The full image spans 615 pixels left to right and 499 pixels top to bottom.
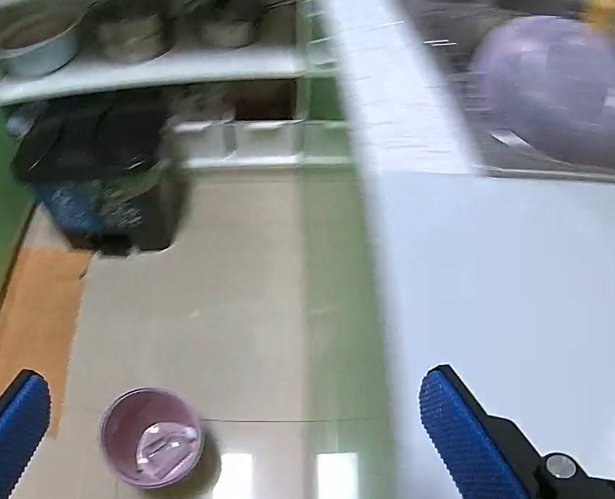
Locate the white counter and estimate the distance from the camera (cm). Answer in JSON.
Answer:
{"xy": [550, 314], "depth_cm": 26.3}

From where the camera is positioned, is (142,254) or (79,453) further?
(142,254)

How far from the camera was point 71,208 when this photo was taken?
1091 millimetres

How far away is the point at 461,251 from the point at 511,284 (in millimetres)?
42

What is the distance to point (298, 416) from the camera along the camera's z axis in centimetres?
102.8

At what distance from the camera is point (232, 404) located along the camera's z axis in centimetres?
103.5

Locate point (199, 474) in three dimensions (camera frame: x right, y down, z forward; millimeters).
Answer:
(-236, 529, 926)

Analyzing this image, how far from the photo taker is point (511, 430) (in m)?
0.085

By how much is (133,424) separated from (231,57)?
100.3cm

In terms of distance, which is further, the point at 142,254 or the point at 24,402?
the point at 142,254

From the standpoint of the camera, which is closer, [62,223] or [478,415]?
[478,415]

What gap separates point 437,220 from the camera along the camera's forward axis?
30.3 centimetres

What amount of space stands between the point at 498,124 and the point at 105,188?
36.49 inches

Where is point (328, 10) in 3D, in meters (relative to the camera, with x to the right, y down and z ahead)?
(0.036, -0.297, 0.500)

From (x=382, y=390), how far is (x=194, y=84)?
1316mm

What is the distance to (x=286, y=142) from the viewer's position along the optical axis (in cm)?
134.5

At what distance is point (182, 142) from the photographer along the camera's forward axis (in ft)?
4.311

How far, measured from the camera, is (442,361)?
24.5 cm
